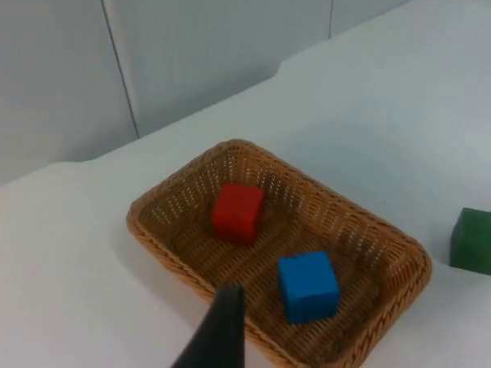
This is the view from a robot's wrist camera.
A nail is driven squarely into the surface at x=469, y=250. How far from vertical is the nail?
90°.
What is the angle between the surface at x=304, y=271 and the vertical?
89°.
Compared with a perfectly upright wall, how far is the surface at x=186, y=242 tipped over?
89°.
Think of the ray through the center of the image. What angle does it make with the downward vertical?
44°.
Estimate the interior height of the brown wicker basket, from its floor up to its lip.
2 in.
